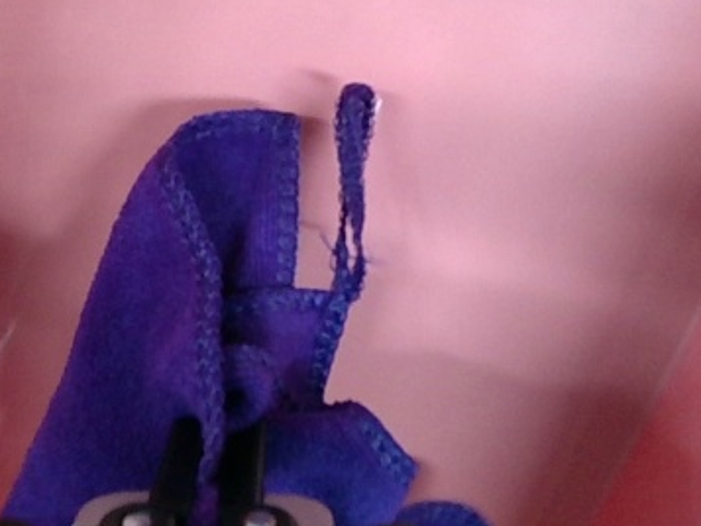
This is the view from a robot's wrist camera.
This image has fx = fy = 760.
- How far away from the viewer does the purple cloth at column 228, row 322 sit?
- Approx. 16.2 centimetres
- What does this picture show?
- A gripper is at a crumpled purple-blue cloth with stitched edges and a small loop, against a smooth pink surface.
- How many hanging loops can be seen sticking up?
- There is one hanging loop sticking up.
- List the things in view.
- Cloth, gripper fingers, pink surface
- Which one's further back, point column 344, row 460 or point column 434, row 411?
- Point column 434, row 411
